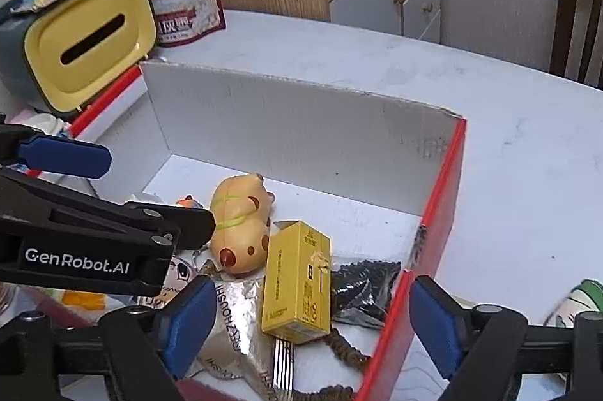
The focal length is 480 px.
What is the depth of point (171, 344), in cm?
8.9
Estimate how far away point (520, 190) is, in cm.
37.9
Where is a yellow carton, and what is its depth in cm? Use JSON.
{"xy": [298, 297], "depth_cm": 27.5}
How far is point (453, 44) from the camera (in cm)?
121.5
